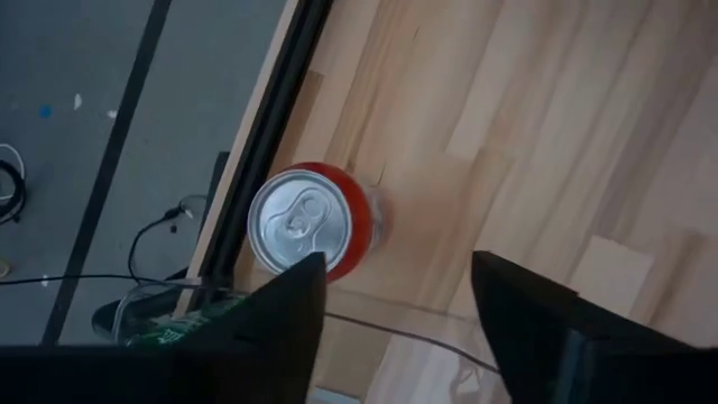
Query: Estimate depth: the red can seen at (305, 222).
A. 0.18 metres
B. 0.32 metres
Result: A
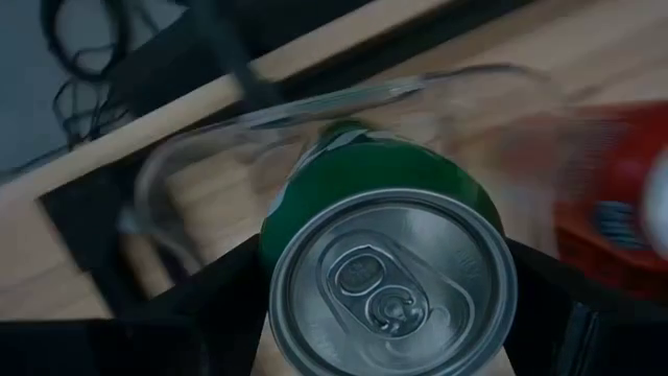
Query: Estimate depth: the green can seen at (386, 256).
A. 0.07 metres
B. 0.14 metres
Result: A
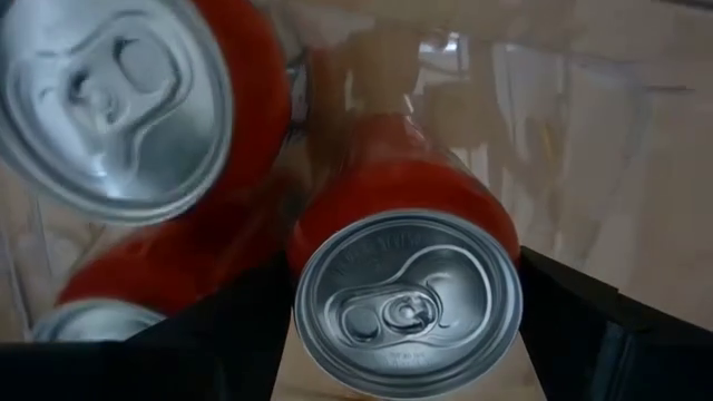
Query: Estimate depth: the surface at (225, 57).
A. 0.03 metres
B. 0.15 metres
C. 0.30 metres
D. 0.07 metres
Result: D
